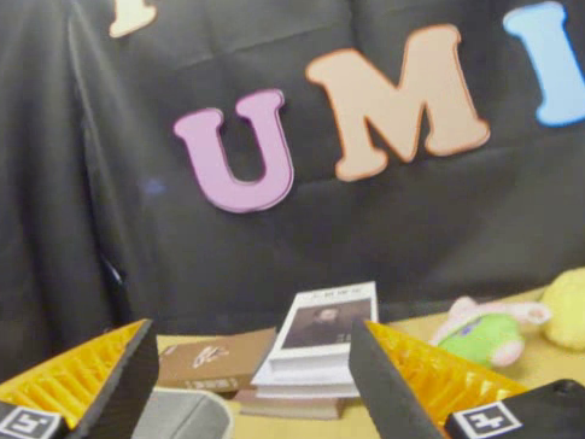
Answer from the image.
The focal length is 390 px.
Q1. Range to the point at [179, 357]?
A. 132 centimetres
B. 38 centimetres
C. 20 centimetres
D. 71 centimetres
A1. D.

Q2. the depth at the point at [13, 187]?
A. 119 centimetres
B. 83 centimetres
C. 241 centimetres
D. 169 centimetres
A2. B.

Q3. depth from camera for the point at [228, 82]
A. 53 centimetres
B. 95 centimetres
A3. B.

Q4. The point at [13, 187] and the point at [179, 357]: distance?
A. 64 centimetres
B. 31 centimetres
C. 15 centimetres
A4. A.

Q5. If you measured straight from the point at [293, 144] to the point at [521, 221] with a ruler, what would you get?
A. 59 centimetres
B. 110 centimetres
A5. A.

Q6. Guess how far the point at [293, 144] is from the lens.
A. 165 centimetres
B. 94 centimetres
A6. B.

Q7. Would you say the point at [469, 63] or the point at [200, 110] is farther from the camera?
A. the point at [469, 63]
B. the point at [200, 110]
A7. B.

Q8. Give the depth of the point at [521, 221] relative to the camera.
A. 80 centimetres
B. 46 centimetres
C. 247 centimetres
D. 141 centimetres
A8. A.

